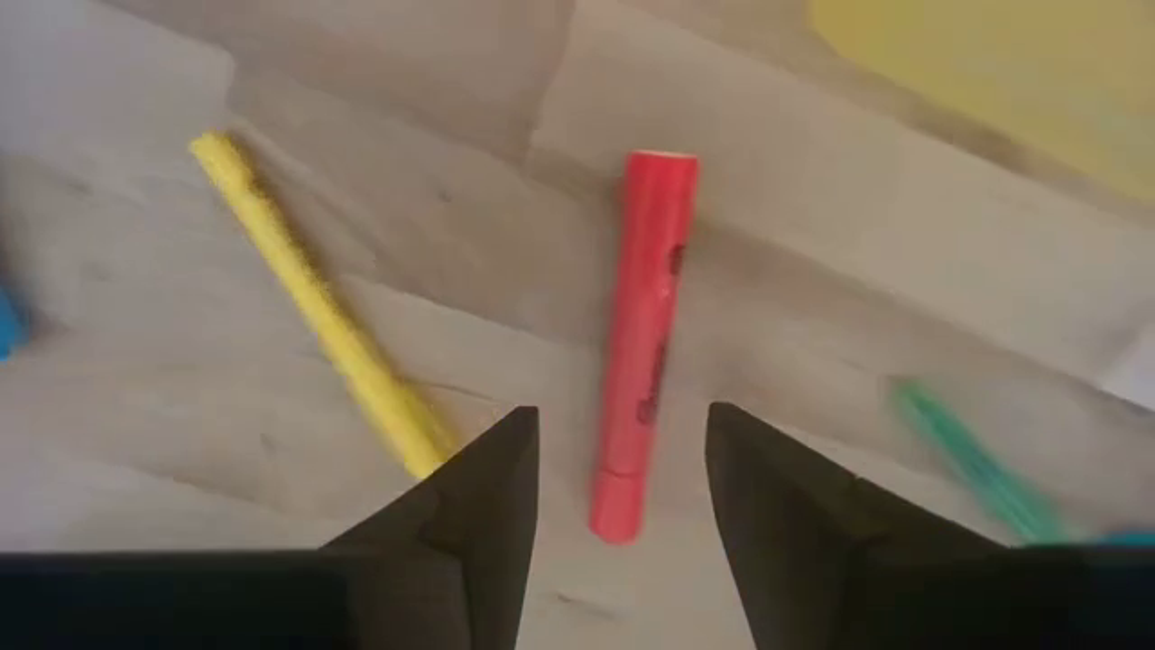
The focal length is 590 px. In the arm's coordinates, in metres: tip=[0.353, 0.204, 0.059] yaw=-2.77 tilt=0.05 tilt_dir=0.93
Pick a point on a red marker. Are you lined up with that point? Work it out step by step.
Red marker: pixel (643, 343)
Where the gripper would land: (620, 321)
Error right in the image ≈ 0.006 m
Error up in the image ≈ -0.006 m
Image right, in the arm's axes = (cos(yaw), sin(yaw)) = (cos(-2.77), sin(-2.77)) = (-0.932, -0.363)
Image up, in the arm's axes = (-sin(yaw), cos(yaw)) = (0.363, -0.932)
Move = error right · image right + error up · image up = 0.006 · (-0.932, -0.363) + (-0.006) · (0.363, -0.932) = (-0.008, 0.003) m
New position = tip + move = (0.353, 0.204) + (-0.008, 0.003) = (0.345, 0.207) m
Distance to move = √((-0.008)² + 0.003²) = 0.009 m
Lined up (within 0.02 m)? 0.009 < 0.02, so yes
